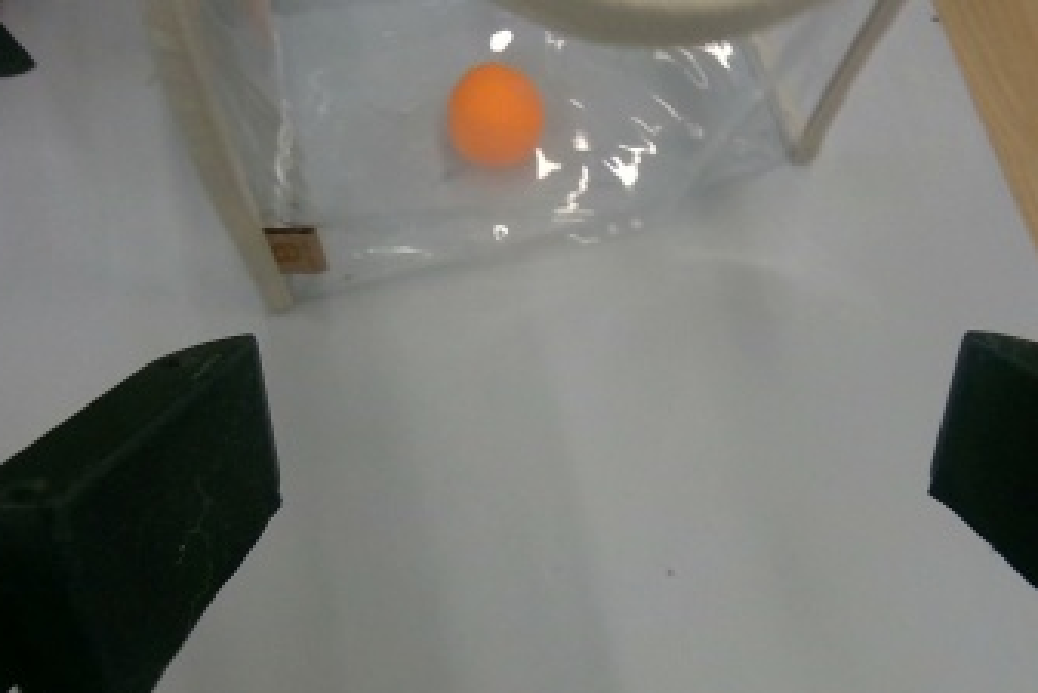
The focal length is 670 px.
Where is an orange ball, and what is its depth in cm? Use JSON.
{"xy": [497, 103], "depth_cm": 29.7}
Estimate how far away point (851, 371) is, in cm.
28.6
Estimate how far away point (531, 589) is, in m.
0.264
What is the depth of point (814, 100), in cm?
30.7
